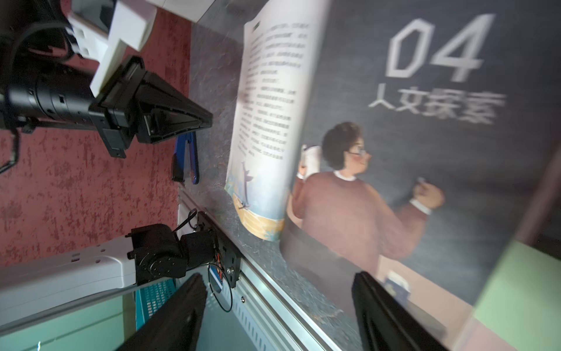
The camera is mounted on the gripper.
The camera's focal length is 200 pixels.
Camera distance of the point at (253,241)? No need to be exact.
It's roughly 33 centimeters from the lens.

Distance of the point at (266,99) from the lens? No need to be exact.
23 centimeters from the camera.

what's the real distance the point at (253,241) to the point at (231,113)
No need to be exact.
22 centimeters

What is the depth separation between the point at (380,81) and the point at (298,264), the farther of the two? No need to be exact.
About 8 centimeters further away.

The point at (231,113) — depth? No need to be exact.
It's 38 centimeters away.

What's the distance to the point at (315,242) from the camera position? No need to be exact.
Close to 22 centimeters.

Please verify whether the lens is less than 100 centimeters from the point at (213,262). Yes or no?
Yes.

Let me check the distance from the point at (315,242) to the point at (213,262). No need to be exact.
Best guess: 28 centimeters.

